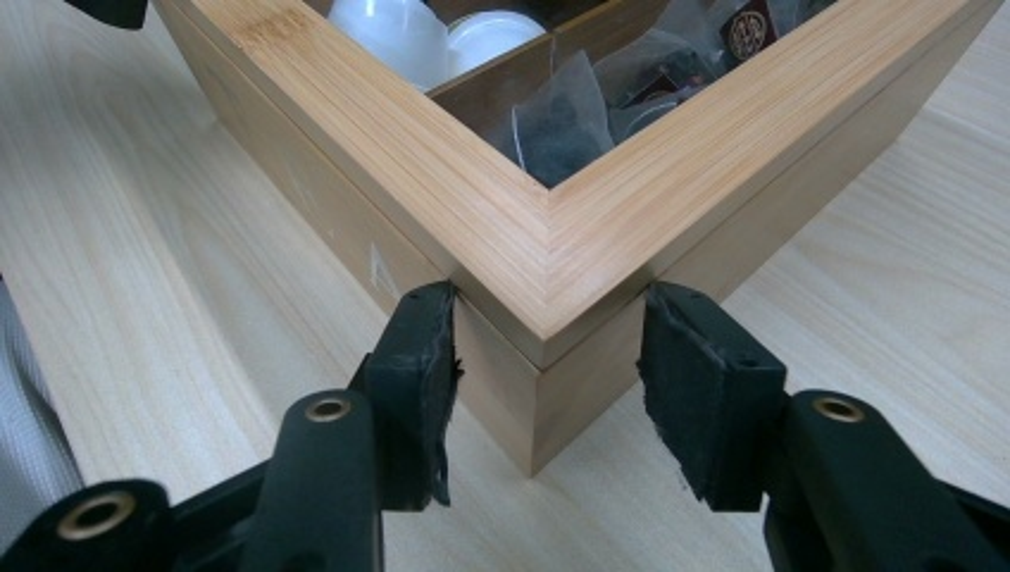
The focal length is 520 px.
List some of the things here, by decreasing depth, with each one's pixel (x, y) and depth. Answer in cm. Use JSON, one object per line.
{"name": "white plastic cup", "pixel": [475, 39], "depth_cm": 18.2}
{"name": "tea bag", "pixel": [661, 63], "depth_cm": 17.6}
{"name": "tea bag", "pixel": [625, 122], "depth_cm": 17.0}
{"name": "tea bag", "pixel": [560, 129], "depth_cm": 15.7}

